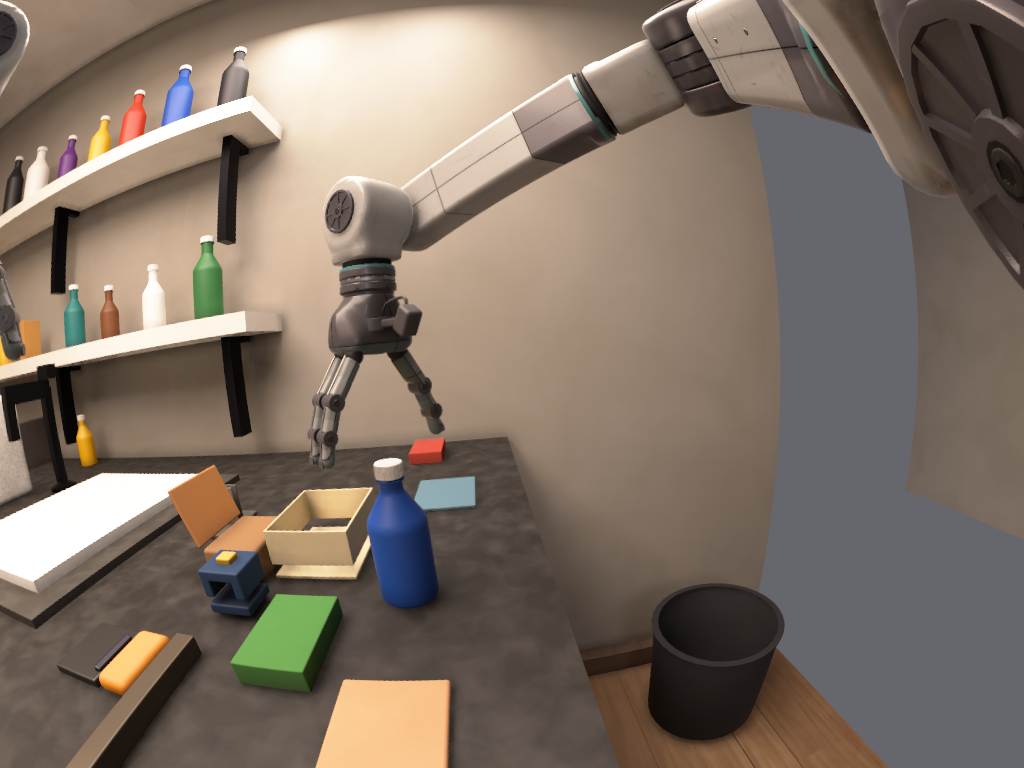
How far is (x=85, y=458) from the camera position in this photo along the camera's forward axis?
981 millimetres

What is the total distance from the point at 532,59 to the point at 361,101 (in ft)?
1.783

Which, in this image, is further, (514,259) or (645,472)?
(645,472)

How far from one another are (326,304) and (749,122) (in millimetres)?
1523

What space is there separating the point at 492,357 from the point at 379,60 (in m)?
1.015

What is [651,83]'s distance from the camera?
11.07 inches

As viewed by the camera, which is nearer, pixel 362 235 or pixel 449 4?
pixel 362 235

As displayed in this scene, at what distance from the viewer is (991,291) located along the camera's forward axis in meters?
1.349

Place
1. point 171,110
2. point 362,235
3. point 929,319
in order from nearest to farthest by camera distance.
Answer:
point 362,235 < point 171,110 < point 929,319

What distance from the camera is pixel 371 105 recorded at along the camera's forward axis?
107.5cm

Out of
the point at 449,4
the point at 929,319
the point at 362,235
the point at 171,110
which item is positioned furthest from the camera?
the point at 929,319

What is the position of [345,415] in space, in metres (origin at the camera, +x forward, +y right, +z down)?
(1.182, -0.476, 0.090)

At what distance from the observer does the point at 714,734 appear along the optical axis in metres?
0.886

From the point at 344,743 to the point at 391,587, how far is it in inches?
8.17

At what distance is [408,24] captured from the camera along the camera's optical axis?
1.044 meters

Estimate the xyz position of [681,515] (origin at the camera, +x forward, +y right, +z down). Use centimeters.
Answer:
(131.3, 55.7, 43.2)

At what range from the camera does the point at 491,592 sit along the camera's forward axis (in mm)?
472

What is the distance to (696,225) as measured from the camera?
3.950ft

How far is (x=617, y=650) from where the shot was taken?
1.318 meters

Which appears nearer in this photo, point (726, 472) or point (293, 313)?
point (293, 313)

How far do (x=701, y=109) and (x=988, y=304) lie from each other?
284.1cm

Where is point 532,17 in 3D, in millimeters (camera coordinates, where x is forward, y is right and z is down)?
(1074, 67, -1204)

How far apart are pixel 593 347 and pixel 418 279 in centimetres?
52.6
